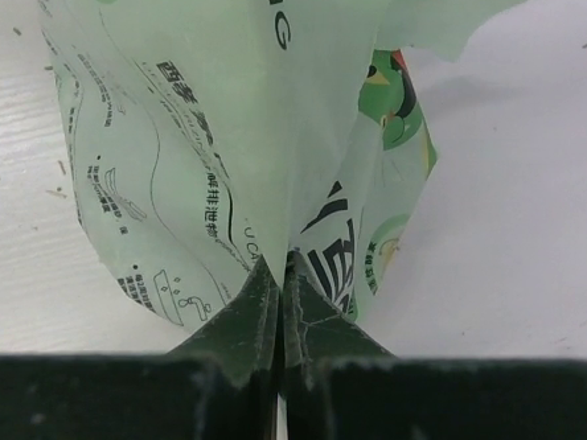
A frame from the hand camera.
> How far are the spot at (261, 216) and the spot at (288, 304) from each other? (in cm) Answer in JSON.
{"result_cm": 2.3}
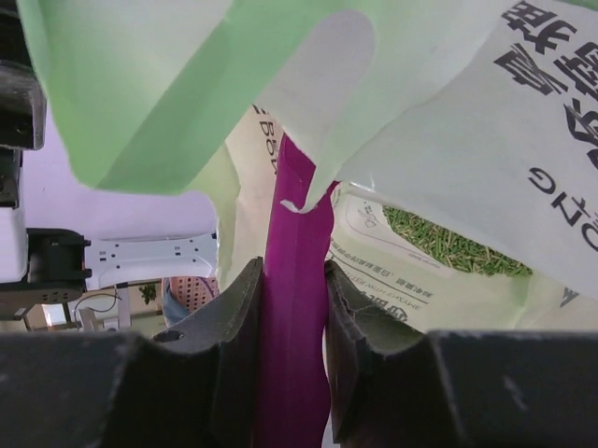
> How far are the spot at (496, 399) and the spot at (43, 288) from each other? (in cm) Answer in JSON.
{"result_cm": 55.8}
